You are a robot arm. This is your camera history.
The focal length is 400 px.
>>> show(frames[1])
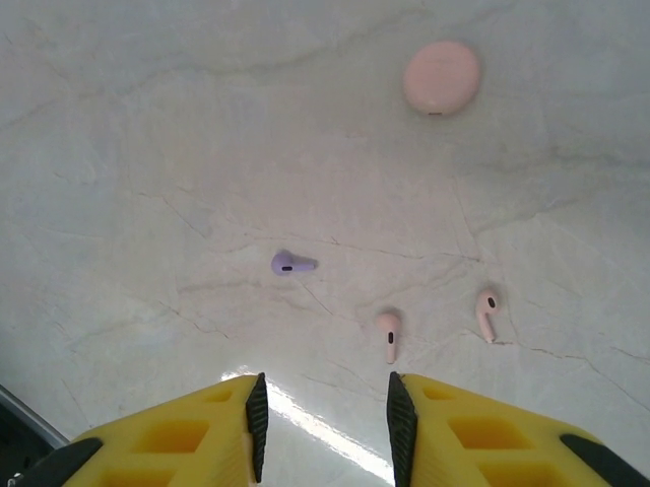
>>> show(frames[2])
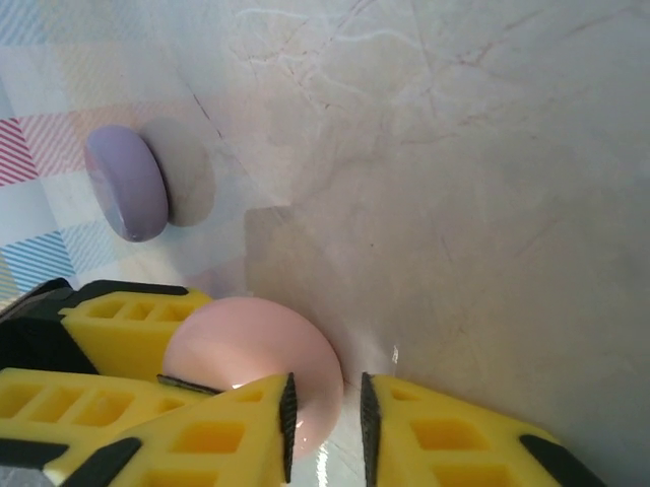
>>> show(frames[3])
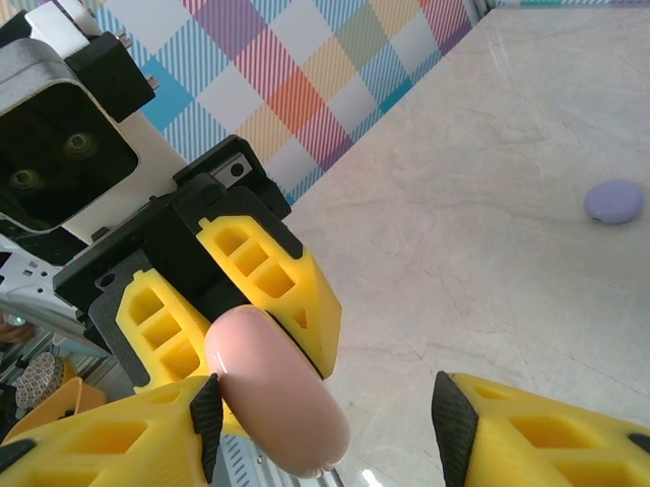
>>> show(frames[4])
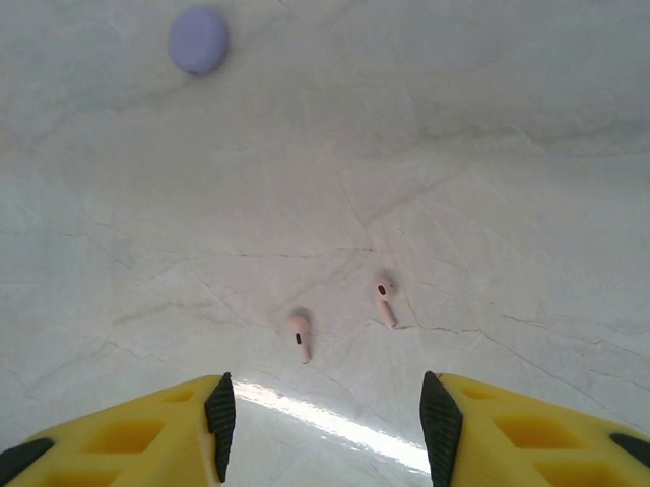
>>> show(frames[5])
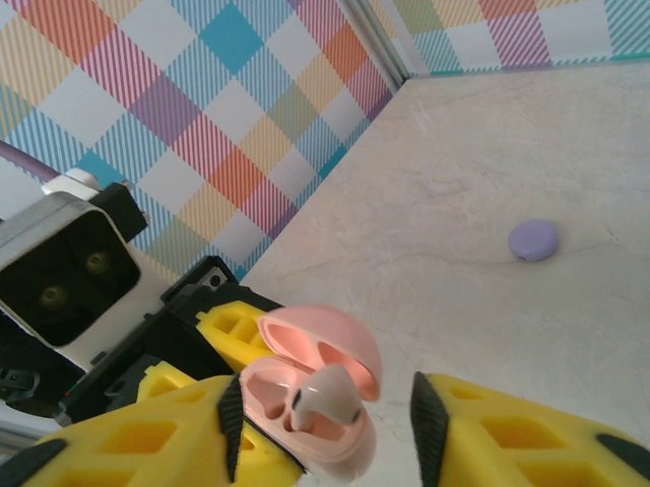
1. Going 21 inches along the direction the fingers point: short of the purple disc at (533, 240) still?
no
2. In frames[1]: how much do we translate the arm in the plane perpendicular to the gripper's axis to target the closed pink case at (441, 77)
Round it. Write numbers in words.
right by three inches; up by two inches
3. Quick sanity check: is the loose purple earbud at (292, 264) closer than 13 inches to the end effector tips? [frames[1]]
yes
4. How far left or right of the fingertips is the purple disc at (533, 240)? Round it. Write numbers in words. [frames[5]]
right by nine inches
